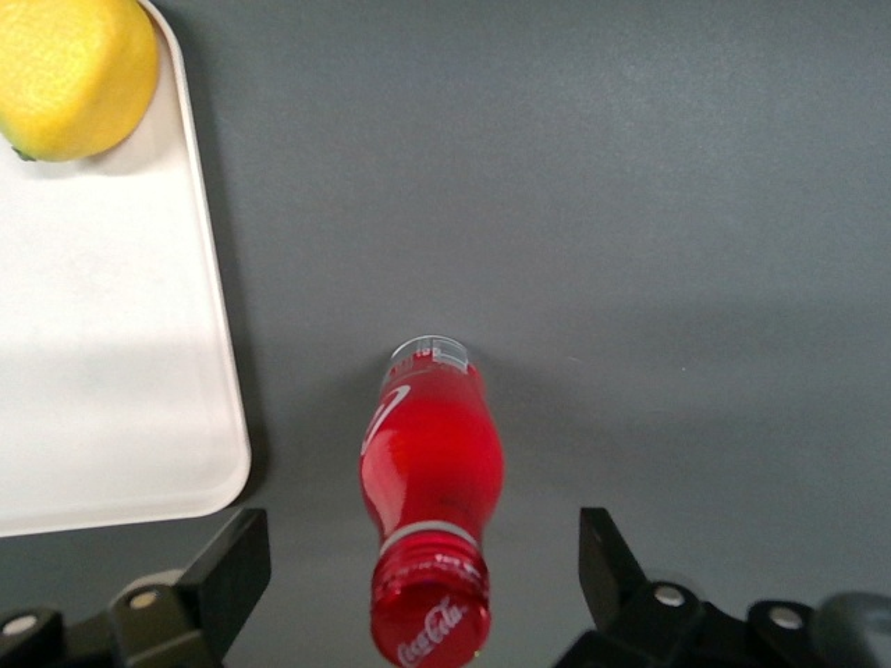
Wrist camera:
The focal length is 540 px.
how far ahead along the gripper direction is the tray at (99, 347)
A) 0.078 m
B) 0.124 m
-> B
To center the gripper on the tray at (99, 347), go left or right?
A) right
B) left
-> B
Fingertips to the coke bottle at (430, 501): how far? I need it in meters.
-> 0.014 m.
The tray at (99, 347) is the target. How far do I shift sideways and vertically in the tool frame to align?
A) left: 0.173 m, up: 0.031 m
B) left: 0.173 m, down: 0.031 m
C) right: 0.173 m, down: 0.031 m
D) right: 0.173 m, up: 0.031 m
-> A
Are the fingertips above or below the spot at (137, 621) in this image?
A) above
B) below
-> A
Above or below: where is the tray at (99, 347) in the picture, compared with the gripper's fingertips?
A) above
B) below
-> A
